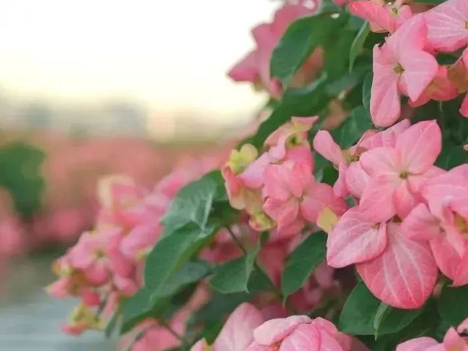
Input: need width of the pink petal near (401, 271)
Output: 1.6 inches
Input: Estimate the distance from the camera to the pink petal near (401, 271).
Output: 37.4 inches
